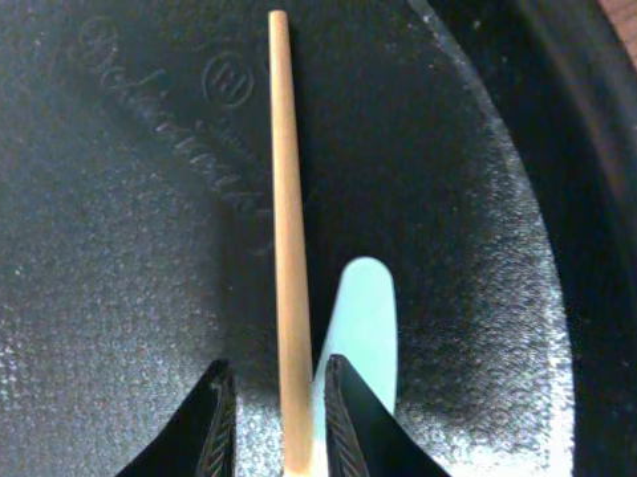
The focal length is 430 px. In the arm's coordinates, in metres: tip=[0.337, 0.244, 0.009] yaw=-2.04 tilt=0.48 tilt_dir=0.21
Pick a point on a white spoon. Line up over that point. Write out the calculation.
White spoon: at (361, 331)
Where the gripper would land: (284, 389)
Offset right in the image ≈ 0.016 m
Offset up in the image ≈ 0.013 m
Image right, in the arm's axes = (cos(yaw), sin(yaw)) = (cos(-2.04), sin(-2.04)) = (-0.452, -0.892)
Image up, in the arm's axes = (-sin(yaw), cos(yaw)) = (0.892, -0.452)
Move = offset right × image right + offset up × image up = 0.016 × (-0.452, -0.892) + 0.013 × (0.892, -0.452) = (0.004, -0.020) m
Target = tip + move = (0.337, 0.244) + (0.004, -0.020) = (0.341, 0.224) m
Length of the move = √(0.004² + (-0.020)²) = 0.02040 m
Lined up already (within 0.02 m)? 0.02040 ≥ 0.02, so no
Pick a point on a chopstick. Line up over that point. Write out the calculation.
Chopstick: at (287, 224)
Where the gripper would land: (284, 389)
Offset right in the image ≈ -0.001 m
Offset up in the image ≈ 0.038 m
Image right, in the arm's axes = (cos(yaw), sin(yaw)) = (cos(-2.04), sin(-2.04)) = (-0.452, -0.892)
Image up, in the arm's axes = (-sin(yaw), cos(yaw)) = (0.892, -0.452)
Move = offset right × image right + offset up × image up = -0.001 × (-0.452, -0.892) + 0.038 × (0.892, -0.452) = (0.034, -0.016) m
Target = tip + move = (0.337, 0.244) + (0.034, -0.016) = (0.371, 0.228) m
Length of the move = √(0.034² + (-0.016)²) = 0.038 m
Lined up already (within 0.02 m)? 0.038 ≥ 0.02, so no
